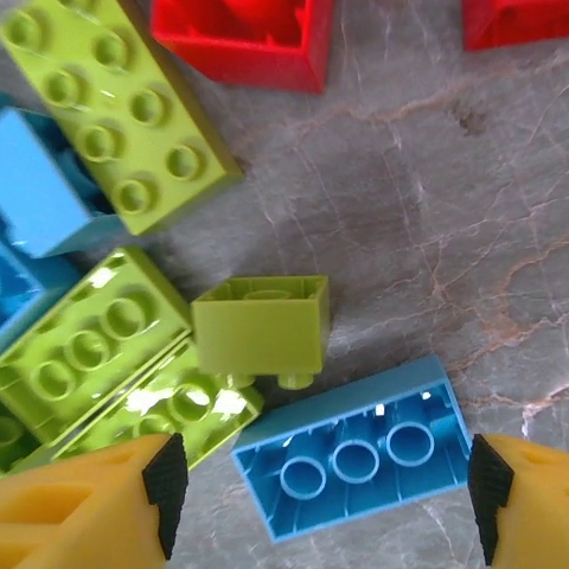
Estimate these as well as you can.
Say the lime brick at (110, 85) is blown rightward. Does it drift toward the edge or the middle of the image? -> The middle.
Turn this picture upside down. Is the lime brick at (110, 85) then on the left or right of the red two-by-two studded plastic brick at (270, 44)? -> Right.
